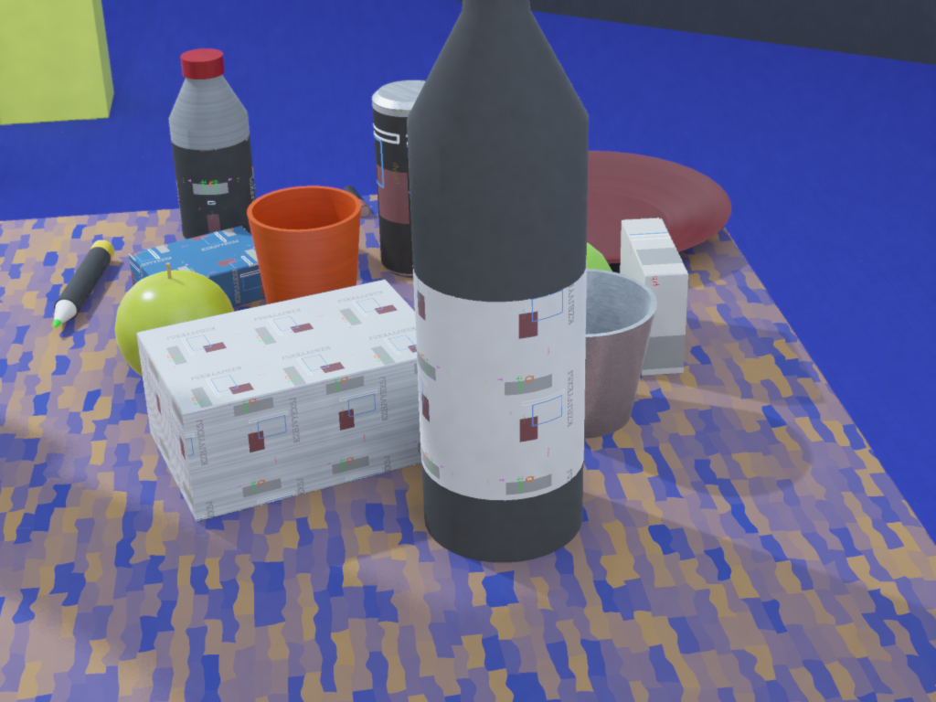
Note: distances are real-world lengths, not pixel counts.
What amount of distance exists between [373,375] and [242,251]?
0.27m

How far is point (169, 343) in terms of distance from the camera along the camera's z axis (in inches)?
35.56

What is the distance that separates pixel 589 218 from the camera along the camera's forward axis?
120.9 cm

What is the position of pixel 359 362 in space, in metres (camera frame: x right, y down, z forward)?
(-0.061, 0.006, 0.878)

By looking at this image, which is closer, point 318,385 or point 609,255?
point 318,385

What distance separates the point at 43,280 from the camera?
114.3cm

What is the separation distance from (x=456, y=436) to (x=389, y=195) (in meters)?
0.34

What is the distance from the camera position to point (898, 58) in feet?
14.27

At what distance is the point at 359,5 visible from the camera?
494.6 cm

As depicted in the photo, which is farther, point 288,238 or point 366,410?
point 288,238

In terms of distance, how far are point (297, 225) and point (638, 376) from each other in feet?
0.85

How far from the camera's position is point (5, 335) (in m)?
1.07

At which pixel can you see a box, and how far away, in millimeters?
(284, 397), 855 millimeters

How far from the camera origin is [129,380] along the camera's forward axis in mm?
1009

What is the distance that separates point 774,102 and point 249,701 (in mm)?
3550

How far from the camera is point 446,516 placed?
82.9 cm

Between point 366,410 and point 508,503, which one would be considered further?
point 366,410

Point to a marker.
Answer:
(82, 281)

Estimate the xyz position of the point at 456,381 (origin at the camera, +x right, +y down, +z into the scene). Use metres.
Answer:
(-0.006, 0.015, 0.782)
